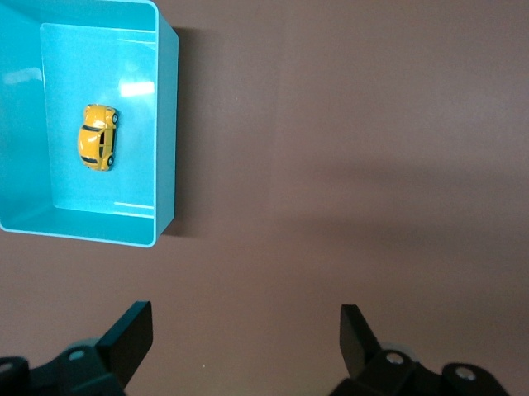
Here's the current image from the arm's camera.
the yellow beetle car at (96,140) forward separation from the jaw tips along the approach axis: 0.34 meters
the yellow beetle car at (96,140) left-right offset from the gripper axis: left by 0.25 meters
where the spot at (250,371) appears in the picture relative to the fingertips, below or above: below
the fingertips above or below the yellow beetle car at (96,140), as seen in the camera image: below
